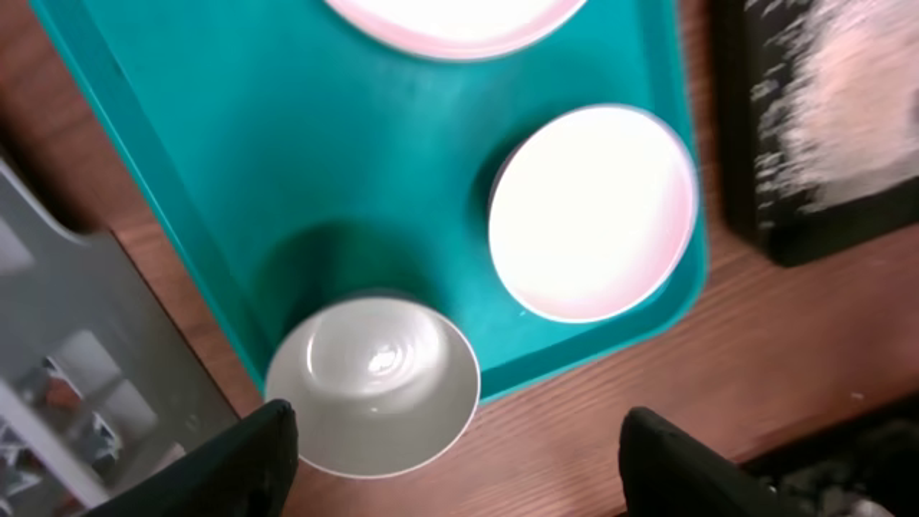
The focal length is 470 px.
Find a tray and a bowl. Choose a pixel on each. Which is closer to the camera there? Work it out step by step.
Tray: at (313, 145), depth ≈ 26.1 cm
Bowl: at (375, 366), depth ≈ 30.8 cm
Depths: 26.1 < 30.8
Closer: tray
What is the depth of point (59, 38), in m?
0.215
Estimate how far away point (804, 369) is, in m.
0.389
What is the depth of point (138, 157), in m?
0.238
